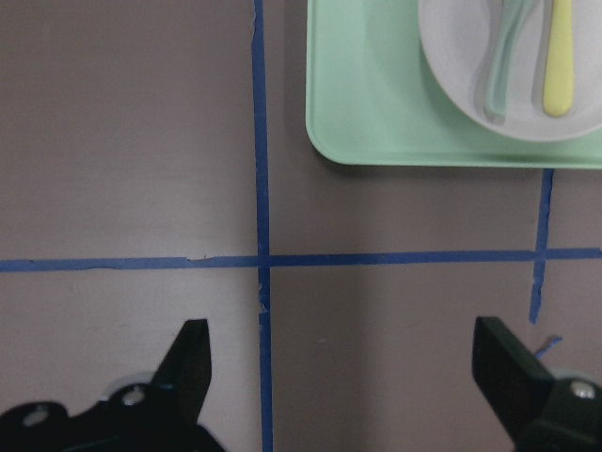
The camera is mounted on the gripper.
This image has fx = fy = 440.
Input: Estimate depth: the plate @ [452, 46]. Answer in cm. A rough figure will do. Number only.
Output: 34
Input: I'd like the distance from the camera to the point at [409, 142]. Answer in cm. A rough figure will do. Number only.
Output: 36
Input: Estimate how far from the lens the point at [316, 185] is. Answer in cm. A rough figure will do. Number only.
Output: 36
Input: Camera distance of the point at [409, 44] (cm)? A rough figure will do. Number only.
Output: 34
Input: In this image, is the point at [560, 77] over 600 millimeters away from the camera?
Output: nope
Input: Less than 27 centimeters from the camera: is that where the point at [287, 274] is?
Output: nope
